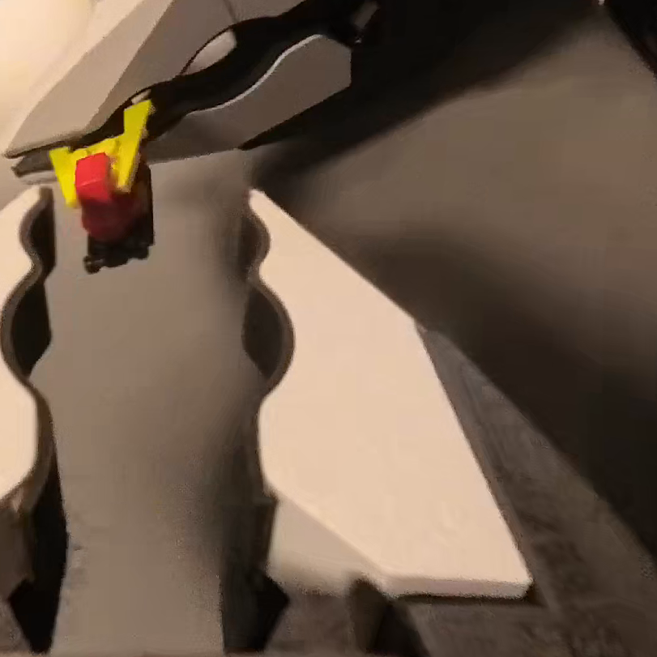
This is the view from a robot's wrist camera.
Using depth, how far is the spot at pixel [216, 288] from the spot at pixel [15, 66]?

12.9 centimeters

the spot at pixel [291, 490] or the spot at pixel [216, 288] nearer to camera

the spot at pixel [291, 490]

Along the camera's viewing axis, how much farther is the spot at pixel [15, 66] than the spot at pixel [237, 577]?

4.9 centimeters

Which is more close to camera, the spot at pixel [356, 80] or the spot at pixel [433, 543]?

the spot at pixel [433, 543]

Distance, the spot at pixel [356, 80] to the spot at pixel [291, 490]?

15.7 centimeters

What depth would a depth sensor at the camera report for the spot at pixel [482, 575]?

7.2 centimeters

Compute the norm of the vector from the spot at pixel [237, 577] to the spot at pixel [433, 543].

12.3 centimeters

